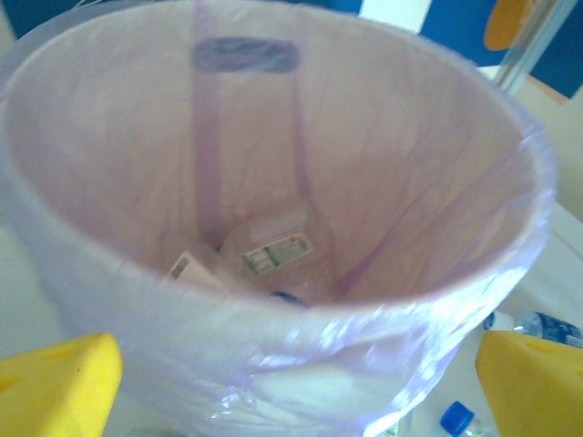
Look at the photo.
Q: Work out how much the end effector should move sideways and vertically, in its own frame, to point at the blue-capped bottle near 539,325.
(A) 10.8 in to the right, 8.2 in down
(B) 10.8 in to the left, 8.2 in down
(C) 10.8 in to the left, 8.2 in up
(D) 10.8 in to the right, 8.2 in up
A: A
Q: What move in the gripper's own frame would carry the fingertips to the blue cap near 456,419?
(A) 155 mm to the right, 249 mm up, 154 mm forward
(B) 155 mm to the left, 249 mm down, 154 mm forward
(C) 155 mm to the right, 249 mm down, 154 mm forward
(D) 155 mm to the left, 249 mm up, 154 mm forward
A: C
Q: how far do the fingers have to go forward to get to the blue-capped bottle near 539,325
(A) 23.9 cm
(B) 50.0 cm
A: A
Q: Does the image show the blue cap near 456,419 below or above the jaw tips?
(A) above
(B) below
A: B
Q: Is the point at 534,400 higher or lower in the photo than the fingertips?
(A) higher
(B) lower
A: B
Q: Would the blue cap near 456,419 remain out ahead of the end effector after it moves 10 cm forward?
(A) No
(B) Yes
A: B
